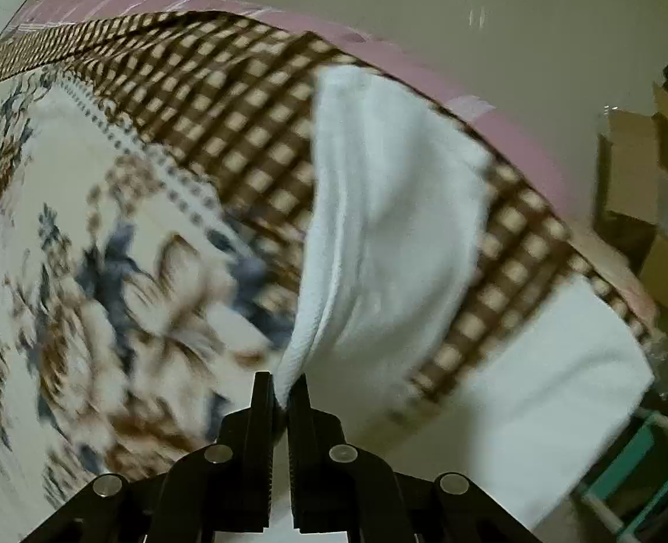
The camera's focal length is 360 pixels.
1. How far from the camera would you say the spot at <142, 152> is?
361 millimetres from the camera.
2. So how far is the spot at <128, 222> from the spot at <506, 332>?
It comes to 395 millimetres.
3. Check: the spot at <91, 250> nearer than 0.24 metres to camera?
No.
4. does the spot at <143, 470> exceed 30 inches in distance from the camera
No.
